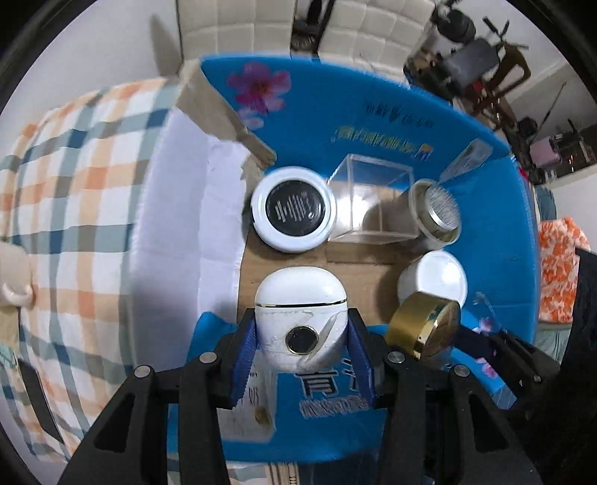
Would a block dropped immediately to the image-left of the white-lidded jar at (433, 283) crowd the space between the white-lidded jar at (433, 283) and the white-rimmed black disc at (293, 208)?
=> yes
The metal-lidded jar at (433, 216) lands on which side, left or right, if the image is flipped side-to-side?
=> left
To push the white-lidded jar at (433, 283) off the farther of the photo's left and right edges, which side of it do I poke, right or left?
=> right
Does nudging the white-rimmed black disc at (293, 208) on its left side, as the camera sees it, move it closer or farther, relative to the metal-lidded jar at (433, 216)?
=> closer
